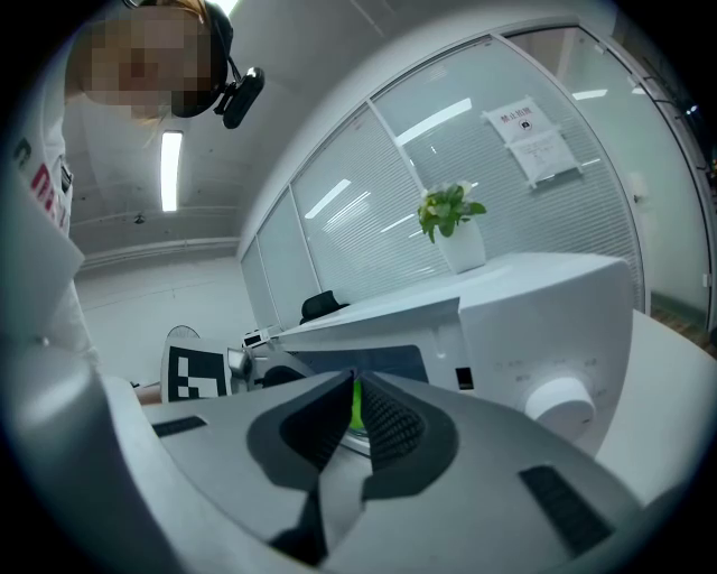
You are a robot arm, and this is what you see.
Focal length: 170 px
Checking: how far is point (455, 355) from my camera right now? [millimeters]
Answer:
Depth: 115mm.
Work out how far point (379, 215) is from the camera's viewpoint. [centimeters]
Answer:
Somewhere near 102.6cm.
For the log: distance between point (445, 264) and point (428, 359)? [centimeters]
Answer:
Around 84.8cm.
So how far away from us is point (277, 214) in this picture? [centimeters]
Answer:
It's about 172.7cm away.
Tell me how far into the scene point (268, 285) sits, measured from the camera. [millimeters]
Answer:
Its depth is about 2146mm.
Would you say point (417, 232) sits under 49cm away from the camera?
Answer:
no
